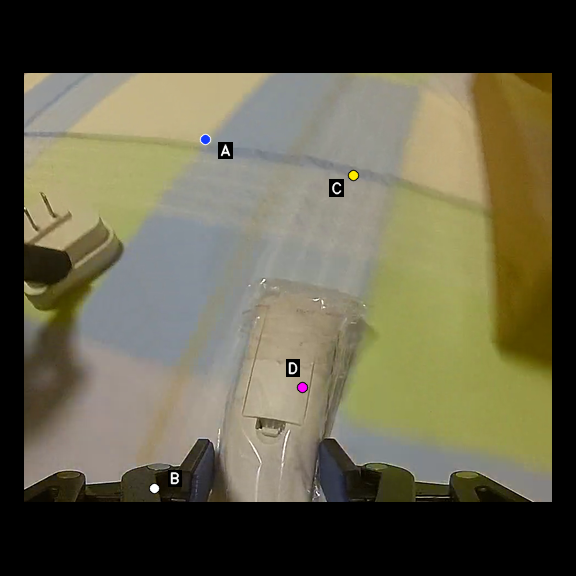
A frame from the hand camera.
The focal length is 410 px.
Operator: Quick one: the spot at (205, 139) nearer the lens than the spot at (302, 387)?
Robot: No.
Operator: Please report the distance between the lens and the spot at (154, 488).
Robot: 7.9 centimetres.
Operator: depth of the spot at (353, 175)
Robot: 27.2 centimetres.
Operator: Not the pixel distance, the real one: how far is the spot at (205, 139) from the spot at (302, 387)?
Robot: 22.7 centimetres.
